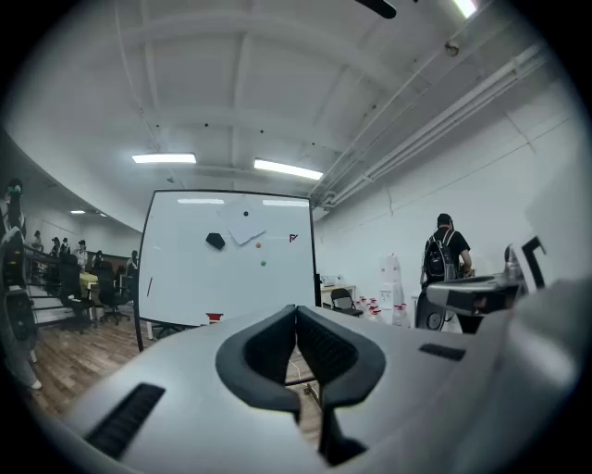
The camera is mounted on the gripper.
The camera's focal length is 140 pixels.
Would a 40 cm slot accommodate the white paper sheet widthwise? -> yes
